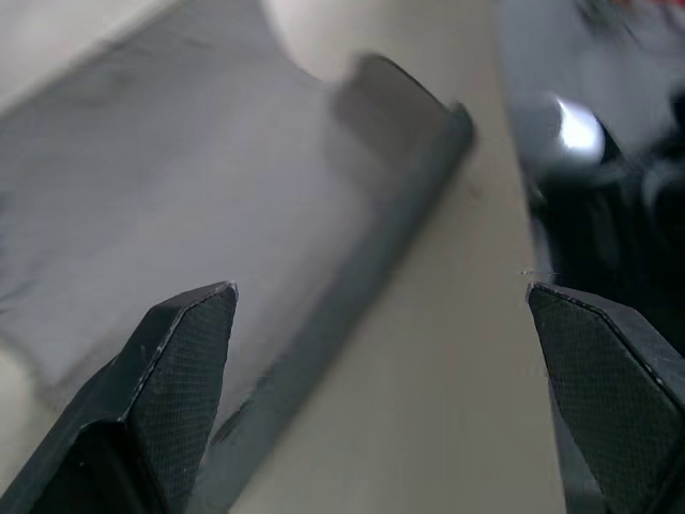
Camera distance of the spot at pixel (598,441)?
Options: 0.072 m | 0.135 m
0.072 m

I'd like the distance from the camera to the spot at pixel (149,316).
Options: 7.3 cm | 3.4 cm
7.3 cm

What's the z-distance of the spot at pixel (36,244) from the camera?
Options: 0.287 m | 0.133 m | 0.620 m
0.133 m

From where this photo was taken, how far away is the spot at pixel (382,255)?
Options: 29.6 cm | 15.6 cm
15.6 cm

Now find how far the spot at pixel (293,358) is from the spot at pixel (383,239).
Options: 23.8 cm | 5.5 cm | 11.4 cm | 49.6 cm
5.5 cm

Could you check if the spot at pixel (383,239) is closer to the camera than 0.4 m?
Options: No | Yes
Yes

